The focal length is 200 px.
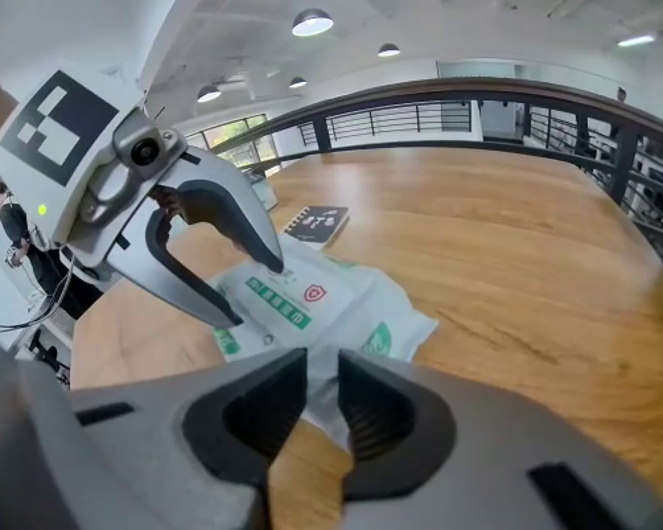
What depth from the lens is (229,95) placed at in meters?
3.624

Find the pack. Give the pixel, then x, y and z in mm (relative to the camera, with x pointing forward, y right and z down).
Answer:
(349, 312), at (133, 12, 32)

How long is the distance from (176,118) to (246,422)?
5916 millimetres

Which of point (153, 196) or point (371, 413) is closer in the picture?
point (371, 413)

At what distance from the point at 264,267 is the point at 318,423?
137 mm

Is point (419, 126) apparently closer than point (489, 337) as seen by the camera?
No

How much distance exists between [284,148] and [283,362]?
7422 mm

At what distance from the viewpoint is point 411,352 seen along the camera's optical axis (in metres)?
0.123

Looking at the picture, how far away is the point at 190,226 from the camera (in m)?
0.477

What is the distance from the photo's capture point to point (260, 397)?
65 mm

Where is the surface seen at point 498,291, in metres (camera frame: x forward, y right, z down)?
(0.159, 0.159, 0.027)

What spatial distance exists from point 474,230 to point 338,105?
0.829 metres

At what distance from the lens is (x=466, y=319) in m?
0.150

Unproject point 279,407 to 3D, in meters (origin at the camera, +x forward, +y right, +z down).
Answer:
(0.076, -0.022, 0.063)

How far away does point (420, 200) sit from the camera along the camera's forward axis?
1.025 ft

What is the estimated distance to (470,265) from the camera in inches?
7.47

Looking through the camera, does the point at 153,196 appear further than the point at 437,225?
No

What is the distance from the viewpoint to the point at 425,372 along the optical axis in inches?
2.86
